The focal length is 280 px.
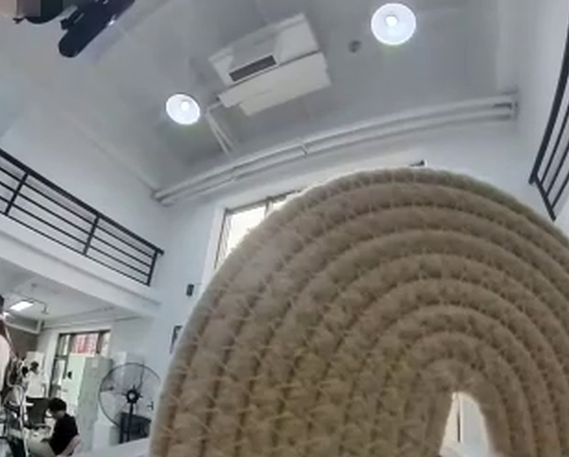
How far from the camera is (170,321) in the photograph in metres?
4.174

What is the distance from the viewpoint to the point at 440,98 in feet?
12.645

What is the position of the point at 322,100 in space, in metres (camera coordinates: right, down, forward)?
(0.596, -2.132, 4.617)

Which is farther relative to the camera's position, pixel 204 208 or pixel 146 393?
pixel 204 208

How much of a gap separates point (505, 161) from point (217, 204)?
180.58 inches

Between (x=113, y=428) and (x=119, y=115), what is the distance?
5.274 m

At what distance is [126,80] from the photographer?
4.639m

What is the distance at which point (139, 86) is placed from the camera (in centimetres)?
474.2

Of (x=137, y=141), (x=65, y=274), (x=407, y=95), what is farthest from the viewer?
(x=137, y=141)

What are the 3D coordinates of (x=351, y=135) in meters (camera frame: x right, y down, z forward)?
(0.949, -1.361, 4.034)

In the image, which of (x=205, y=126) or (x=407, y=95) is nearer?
(x=407, y=95)

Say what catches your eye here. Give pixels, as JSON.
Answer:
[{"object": "lid", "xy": [387, 415]}]

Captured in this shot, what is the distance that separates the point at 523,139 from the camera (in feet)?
9.873

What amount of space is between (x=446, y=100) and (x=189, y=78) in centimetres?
407.8

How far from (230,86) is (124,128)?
7.517 ft

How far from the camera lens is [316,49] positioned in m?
3.580

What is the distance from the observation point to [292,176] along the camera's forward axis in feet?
14.982

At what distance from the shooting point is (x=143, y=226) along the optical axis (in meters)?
5.059
